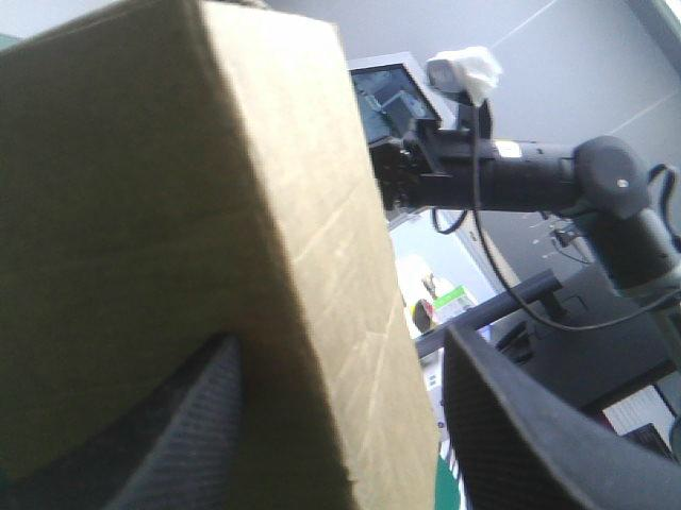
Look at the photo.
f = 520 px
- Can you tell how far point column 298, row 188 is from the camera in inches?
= 5.0
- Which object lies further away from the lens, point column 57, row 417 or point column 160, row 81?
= point column 57, row 417
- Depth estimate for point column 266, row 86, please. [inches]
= 4.8
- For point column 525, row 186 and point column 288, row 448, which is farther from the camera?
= point column 525, row 186
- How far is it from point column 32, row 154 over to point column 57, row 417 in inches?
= 2.6
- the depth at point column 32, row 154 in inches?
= 4.4
